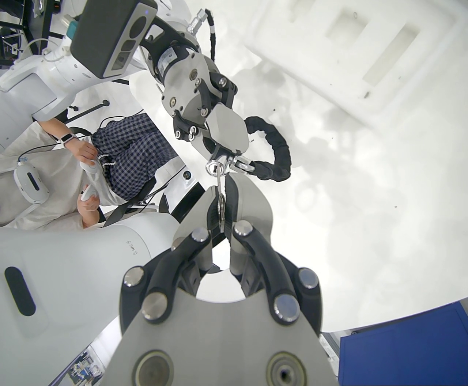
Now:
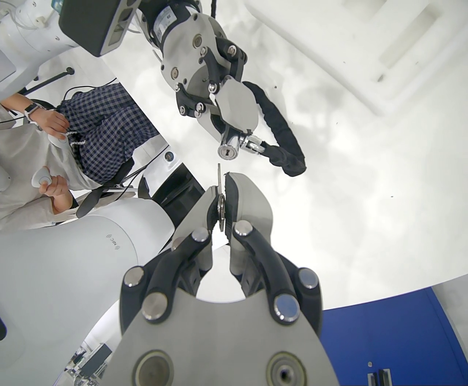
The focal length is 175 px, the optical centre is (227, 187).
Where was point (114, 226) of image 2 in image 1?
[134, 235]
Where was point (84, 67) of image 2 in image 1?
[117, 100]
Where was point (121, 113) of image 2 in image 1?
[146, 137]
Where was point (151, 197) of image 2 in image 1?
[170, 213]
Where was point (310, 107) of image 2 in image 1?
[306, 125]
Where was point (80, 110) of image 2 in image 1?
[113, 136]
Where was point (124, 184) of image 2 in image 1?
[147, 201]
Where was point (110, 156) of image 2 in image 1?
[135, 175]
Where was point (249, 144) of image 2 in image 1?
moved
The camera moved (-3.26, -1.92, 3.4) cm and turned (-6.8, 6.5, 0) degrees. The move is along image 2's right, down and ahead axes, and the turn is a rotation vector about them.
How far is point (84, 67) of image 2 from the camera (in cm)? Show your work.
In image 1: (117, 100)
Lens distortion: too large to triangulate
Depth by eye ~ 129.9 cm
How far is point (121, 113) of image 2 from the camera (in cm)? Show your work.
In image 1: (146, 137)
Lens distortion: small
With the camera's turn undone = (146, 137) rotated by (6.8, -6.5, 0) degrees = (116, 110)
Shift in x = 116 - 121 = -5 px, too small to triangulate
Depth by eye ~ 64.4 cm
